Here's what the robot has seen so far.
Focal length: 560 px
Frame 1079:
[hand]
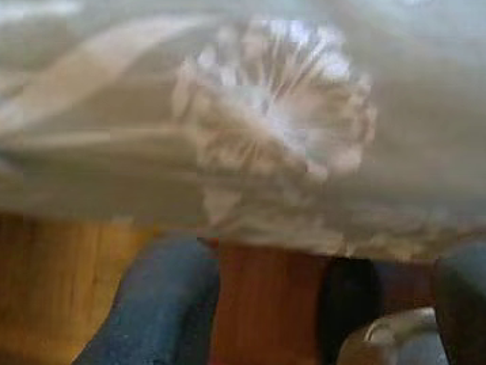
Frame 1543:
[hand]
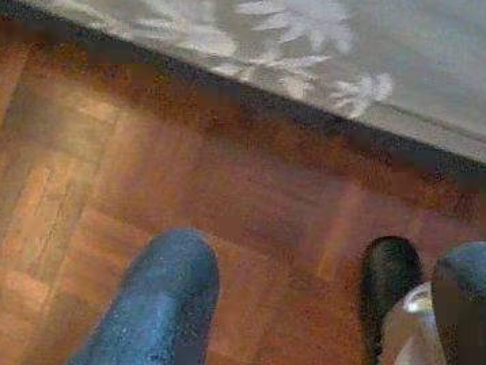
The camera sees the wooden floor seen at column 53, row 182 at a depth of 68.4 cm.
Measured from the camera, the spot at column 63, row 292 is 67.5 cm away.
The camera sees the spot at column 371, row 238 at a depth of 64.2 cm.
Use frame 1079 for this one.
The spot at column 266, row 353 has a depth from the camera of 65.4 cm.
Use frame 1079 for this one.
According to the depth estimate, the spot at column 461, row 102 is 19.9 cm from the camera.
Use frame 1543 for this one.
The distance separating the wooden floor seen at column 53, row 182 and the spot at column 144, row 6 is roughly 35.6 cm.
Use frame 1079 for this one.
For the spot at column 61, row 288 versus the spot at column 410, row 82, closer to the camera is the spot at column 410, row 82.
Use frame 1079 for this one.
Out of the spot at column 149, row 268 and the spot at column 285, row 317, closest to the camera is the spot at column 149, row 268.
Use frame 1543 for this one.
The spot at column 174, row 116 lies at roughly 66.7 cm from the camera.
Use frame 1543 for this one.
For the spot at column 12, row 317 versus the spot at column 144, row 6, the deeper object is the spot at column 12, row 317.
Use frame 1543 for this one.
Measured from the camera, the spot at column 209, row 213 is 66.1 cm away.
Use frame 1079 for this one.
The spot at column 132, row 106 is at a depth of 21.8 cm.
